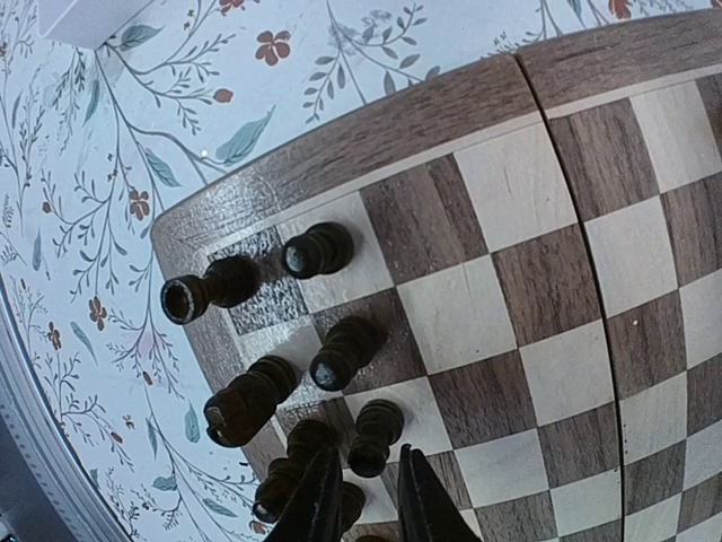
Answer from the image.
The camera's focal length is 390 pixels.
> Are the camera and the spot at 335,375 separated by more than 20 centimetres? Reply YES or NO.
NO
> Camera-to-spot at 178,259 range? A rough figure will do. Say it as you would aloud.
thirteen centimetres
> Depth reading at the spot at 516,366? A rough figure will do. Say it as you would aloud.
eleven centimetres
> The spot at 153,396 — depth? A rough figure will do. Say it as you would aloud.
eighteen centimetres
